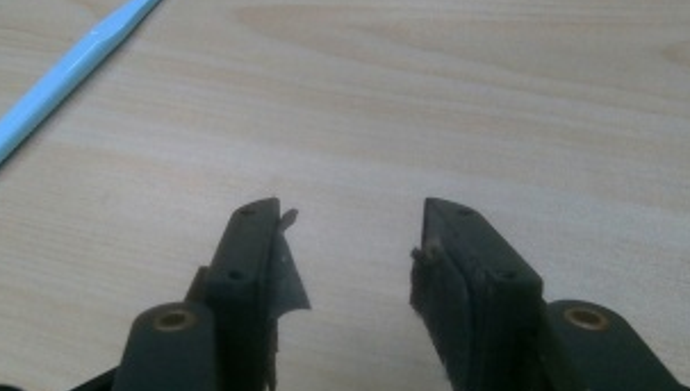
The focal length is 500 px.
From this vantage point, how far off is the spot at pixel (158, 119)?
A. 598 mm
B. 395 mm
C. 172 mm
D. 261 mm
C

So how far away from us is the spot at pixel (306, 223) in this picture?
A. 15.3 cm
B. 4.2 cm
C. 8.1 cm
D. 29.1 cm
A

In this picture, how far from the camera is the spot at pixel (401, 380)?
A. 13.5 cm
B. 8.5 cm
A

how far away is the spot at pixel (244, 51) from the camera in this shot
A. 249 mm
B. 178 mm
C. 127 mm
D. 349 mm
B

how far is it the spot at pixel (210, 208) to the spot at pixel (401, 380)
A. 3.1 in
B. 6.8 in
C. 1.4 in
A

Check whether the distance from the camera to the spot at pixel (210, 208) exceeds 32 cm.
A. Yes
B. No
B

